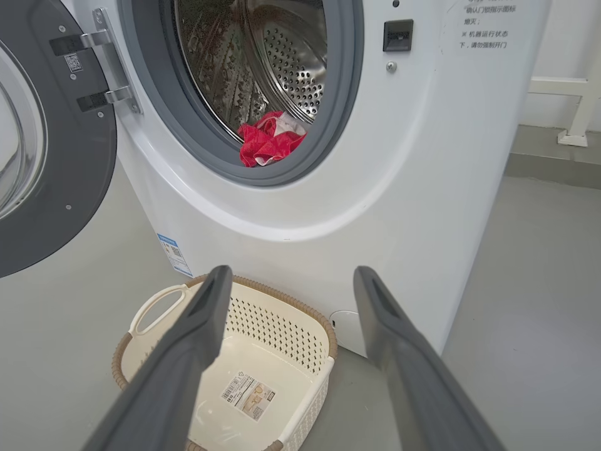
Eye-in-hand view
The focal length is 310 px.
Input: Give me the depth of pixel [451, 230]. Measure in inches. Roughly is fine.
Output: approximately 11 inches
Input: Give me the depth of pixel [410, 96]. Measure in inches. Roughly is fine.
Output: approximately 10 inches
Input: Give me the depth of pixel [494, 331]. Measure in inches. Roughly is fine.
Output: approximately 21 inches
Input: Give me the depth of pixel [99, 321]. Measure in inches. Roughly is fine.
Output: approximately 25 inches
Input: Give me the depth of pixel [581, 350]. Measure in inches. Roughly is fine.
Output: approximately 19 inches
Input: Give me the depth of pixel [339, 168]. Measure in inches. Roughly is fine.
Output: approximately 13 inches
